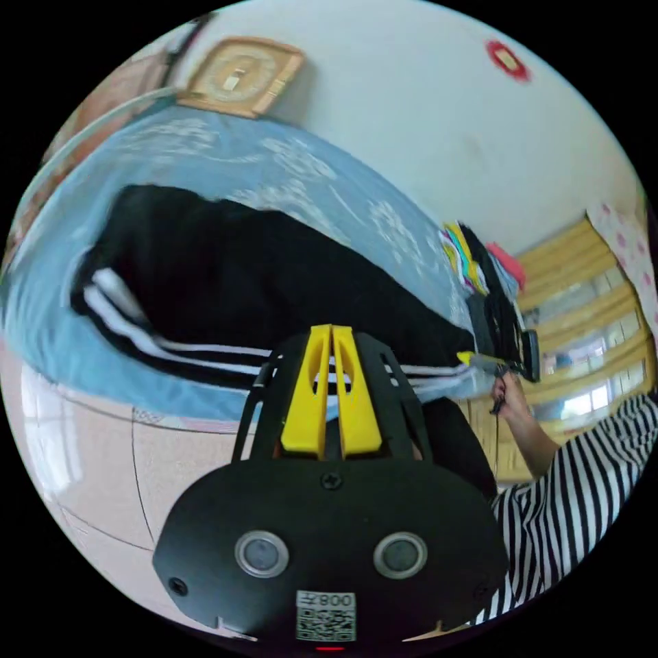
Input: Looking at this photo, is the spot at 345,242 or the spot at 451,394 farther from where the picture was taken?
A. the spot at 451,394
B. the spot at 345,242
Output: A.
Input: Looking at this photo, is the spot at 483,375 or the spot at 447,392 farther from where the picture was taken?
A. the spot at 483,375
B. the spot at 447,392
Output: A.
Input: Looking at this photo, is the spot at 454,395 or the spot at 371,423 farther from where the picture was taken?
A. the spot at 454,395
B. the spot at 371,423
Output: A.
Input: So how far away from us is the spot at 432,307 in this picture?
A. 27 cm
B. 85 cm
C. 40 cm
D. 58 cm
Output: D.
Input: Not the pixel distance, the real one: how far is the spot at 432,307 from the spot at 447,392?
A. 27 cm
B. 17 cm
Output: A.
